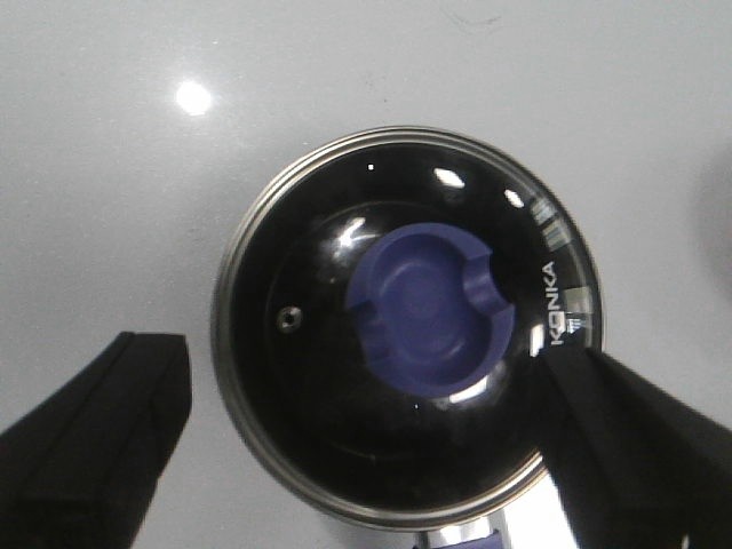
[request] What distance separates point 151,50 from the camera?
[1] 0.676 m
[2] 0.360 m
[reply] 2
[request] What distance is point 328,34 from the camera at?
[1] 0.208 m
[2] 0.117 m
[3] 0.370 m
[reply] 3
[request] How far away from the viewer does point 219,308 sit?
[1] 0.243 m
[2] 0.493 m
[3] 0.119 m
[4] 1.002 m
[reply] 1
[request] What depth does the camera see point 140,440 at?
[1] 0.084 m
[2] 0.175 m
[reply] 1
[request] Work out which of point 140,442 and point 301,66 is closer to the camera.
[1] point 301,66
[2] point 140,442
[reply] 2
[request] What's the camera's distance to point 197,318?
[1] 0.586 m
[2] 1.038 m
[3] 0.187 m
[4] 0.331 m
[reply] 4
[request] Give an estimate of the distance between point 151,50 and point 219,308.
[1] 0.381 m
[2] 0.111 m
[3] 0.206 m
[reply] 3
